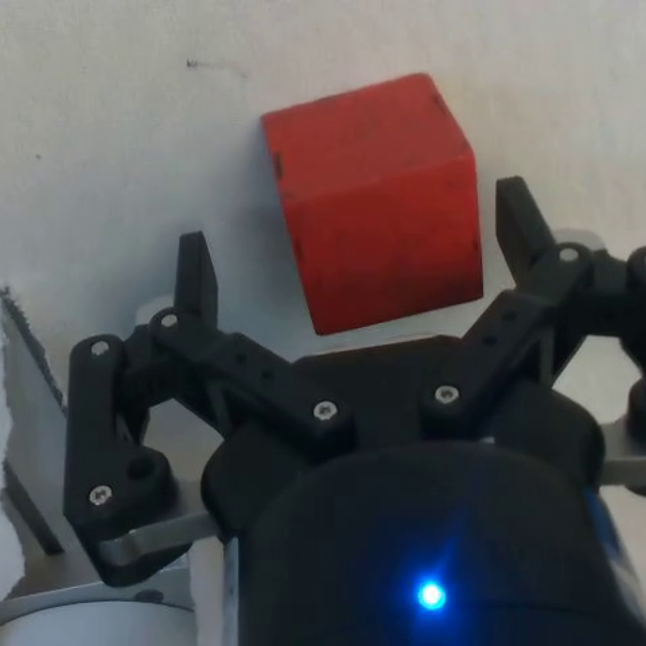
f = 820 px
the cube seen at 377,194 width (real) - 4.8 cm
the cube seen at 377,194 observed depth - 20.5 cm
